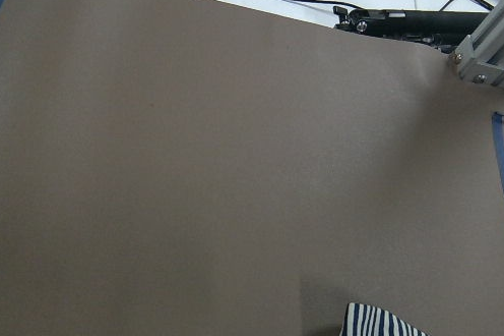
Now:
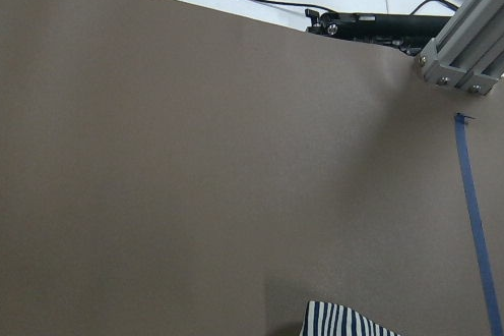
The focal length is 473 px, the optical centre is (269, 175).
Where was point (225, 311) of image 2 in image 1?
[259, 314]
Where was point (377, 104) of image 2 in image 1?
[411, 102]
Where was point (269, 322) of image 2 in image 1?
[305, 326]
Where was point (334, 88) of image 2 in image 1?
[367, 86]
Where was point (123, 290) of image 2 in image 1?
[157, 292]
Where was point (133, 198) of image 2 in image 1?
[166, 198]
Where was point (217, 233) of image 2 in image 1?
[251, 235]
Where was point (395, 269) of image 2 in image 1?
[433, 273]
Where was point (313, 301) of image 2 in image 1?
[353, 303]
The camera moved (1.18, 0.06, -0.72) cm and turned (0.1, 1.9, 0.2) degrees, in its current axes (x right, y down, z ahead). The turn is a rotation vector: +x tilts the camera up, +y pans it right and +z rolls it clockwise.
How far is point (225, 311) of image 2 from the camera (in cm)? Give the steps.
Same point in image 1: (259, 314)
Lens distortion: small
Without the rotation = (259, 314) rotated by (-0.1, -1.9, -0.2) degrees = (244, 315)
Shift in x = 244 - 225 = 19 px
Pixels from centre = 244 - 269 = -25 px
Depth = (focal length * move right - pixels from centre * move ahead) / shift = (473 * 1.18 - (-25) * (-0.72)) / 19 = (558.14 - 18) / 19 = 540.14 / 19 = 28.4 cm
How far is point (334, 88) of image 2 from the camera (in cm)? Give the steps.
Same point in image 1: (367, 86)
Lens distortion: small
Without the rotation = (367, 86) rotated by (-0.1, -1.9, -0.2) degrees = (350, 87)
Shift in x = 350 - 334 = 16 px
Pixels from centre = 350 - 269 = 81 px
Depth = (focal length * move right - pixels from centre * move ahead) / shift = (473 * 1.18 - 81 * (-0.72)) / 16 = (558.14 - (-58.32)) / 16 = 616.46 / 16 = 38.5 cm
